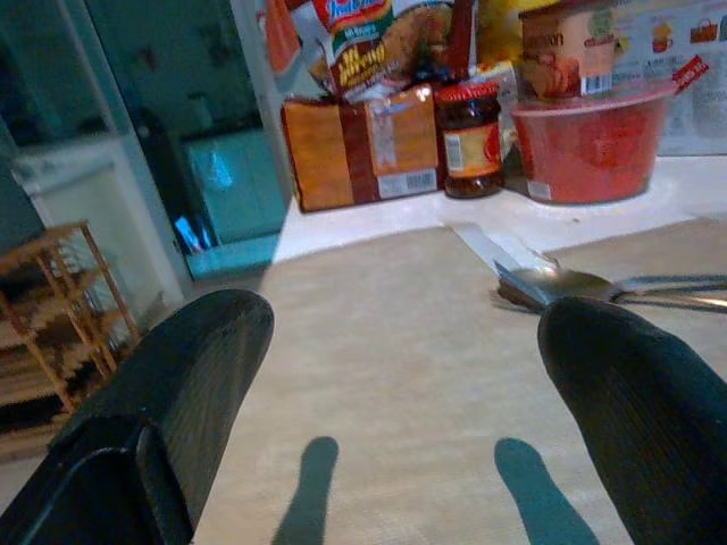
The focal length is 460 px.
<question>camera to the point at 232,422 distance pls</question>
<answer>About 89 mm from the camera.</answer>
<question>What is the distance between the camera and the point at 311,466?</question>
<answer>Depth: 192 mm.</answer>
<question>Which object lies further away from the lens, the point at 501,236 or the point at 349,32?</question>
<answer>The point at 349,32 lies farther out.</answer>
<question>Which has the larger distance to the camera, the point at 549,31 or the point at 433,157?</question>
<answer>The point at 433,157 is further.</answer>
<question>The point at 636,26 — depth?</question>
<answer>It's 433 mm away.</answer>
